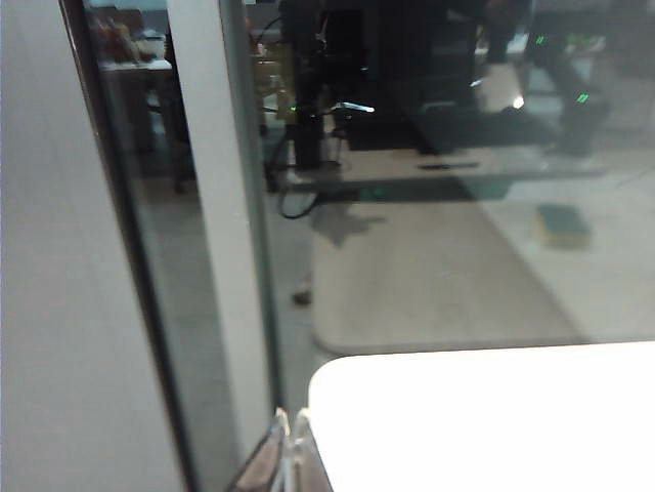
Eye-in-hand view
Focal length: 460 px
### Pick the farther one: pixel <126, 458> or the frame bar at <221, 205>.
Pixel <126, 458>

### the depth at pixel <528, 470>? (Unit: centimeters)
Around 40.3 centimeters

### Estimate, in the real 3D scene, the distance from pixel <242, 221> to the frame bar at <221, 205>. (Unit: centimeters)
Around 2.1 centimeters

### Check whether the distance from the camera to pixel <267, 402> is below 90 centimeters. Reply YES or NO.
YES

